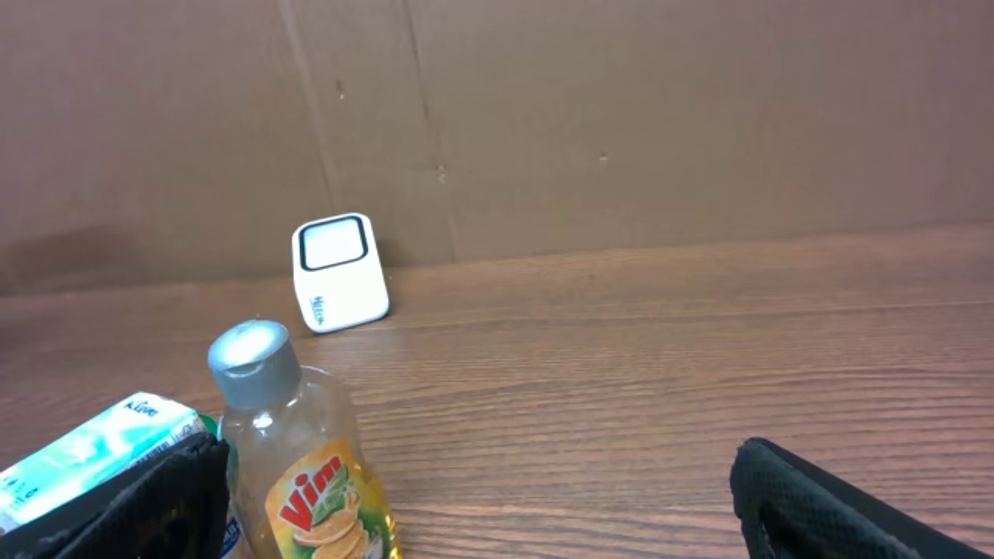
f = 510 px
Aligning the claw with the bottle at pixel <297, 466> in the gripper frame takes 3.2in to the left and 3.4in down.
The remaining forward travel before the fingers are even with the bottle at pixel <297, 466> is 3.3in.
